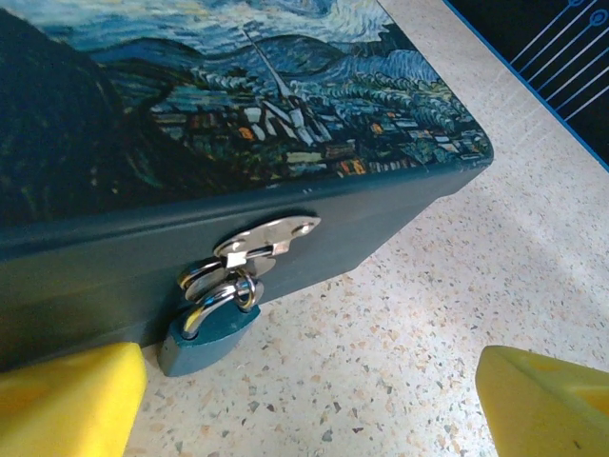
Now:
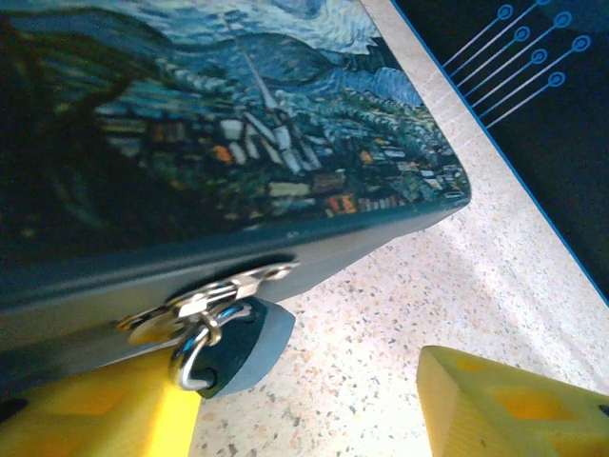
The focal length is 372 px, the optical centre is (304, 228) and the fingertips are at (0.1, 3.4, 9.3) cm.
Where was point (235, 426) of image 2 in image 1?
[337, 388]
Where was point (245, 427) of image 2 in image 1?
[345, 390]
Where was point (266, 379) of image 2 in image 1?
[360, 352]
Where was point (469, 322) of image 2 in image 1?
[556, 313]
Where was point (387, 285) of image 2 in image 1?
[466, 276]
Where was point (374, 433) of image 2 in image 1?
[462, 408]
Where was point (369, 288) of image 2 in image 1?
[448, 278]
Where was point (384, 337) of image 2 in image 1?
[466, 323]
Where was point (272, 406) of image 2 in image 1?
[367, 375]
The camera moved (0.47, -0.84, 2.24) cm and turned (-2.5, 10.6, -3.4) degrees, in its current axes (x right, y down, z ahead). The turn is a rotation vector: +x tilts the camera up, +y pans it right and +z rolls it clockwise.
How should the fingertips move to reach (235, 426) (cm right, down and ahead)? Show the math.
Same point in image 1: (337, 388)
Lens distortion: small
Without the rotation = (337, 388) rotated by (2.5, -10.6, 3.4) degrees = (259, 369)
Parallax in y = 369 − 426 = -57 px
Pixels from centre = 369 − 228 = 141 px
Depth = (focal length × move down − pixels from centre × move ahead) / parallax = (372 × (-0.84) − 141 × 2.24) / (-57) = (-312.48 − 315.84) / (-57) = -628.32 / (-57) = 11.0 cm
Right of the camera = (x − centre x) × depth / focal length = (235 − 304) × 11.0 / 372 = -2.0 cm
Down from the camera = (y − centre y) × depth / focal length = (426 − 228) × 11.0 / 372 = 5.9 cm
From the fingertips = (right, down, depth) − fingertips = (-2.0, 5.9, 11.0) − (0.1, 3.4, 9.3) = (-2.1, 2.5, 1.7) cm
If I closed now, would that point be between the fingertips? no
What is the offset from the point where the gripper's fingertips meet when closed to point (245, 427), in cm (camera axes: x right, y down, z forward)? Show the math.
Same point in image 1: (345, 390)
Lens distortion: small
Without the rotation = (345, 390) rotated by (2.5, -10.6, 3.4) degrees = (267, 371)
Parallax in y = 371 − 427 = -56 px
Pixels from centre = 371 − 228 = 143 px
Depth = (focal length × move down − pixels from centre × move ahead) / parallax = (372 × (-0.84) − 143 × 2.24) / (-56) = (-312.48 − 320.32) / (-56) = -632.8 / (-56) = 11.3 cm
Right of the camera = (x − centre x) × depth / focal length = (245 − 304) × 11.3 / 372 = -1.8 cm
Down from the camera = (y − centre y) × depth / focal length = (427 − 228) × 11.3 / 372 = 6.0 cm
From the fingertips = (right, down, depth) − fingertips = (-1.8, 6.0, 11.3) − (0.1, 3.4, 9.3) = (-1.9, 2.6, 2.0) cm
If I closed now, would that point be between the fingertips? no
